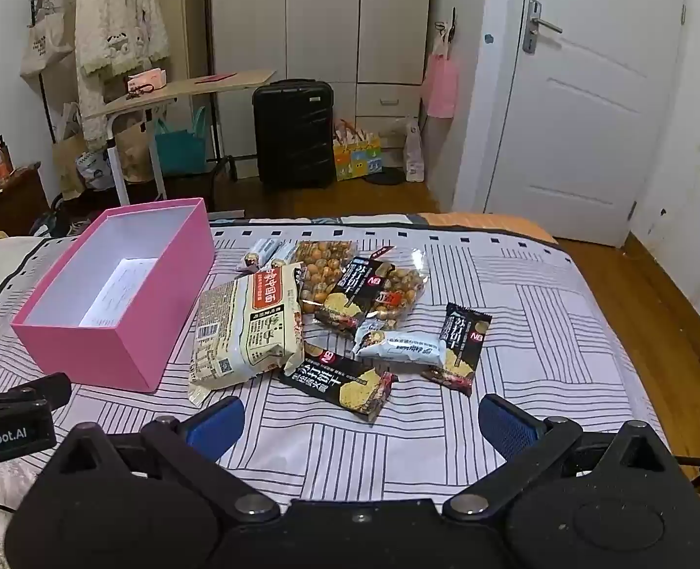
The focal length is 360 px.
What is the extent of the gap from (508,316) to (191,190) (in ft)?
5.028

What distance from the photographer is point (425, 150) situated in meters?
1.771

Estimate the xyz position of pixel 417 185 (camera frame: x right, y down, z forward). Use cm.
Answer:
(34.7, -52.5, 185.1)

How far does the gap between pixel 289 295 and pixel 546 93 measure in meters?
1.315

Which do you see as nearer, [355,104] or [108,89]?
[108,89]

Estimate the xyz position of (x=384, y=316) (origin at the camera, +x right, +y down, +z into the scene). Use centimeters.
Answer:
(4.3, 4.0, 44.8)

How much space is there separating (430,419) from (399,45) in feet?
5.924

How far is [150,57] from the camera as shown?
4.227ft

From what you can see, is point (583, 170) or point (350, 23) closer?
point (583, 170)

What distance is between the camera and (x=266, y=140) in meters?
1.577

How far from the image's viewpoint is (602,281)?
1305 mm

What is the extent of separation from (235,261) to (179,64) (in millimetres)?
1575

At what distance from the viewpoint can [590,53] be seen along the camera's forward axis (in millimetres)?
968

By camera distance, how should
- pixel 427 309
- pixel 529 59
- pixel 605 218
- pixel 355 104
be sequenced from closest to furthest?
pixel 427 309
pixel 529 59
pixel 605 218
pixel 355 104

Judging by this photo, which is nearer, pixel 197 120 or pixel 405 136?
pixel 197 120

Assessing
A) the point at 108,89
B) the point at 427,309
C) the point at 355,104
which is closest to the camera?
the point at 427,309

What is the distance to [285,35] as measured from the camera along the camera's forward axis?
4.693ft

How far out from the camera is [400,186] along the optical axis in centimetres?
183.2

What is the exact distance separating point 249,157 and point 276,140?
0.280 meters

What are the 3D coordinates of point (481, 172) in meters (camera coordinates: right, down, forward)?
(0.524, -0.460, 1.360)

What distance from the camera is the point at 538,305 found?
0.485 meters

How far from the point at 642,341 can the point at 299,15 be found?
79.60 inches

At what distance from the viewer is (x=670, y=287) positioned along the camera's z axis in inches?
45.93
